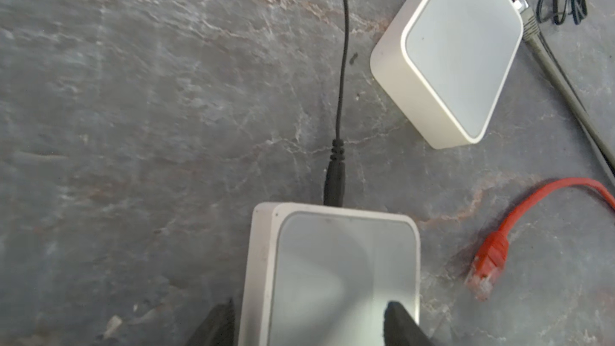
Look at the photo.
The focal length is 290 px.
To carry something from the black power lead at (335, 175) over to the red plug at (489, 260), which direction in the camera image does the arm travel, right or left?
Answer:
Right
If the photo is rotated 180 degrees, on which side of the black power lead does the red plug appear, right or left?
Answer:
Left
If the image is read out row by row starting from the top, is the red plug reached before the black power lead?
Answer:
No
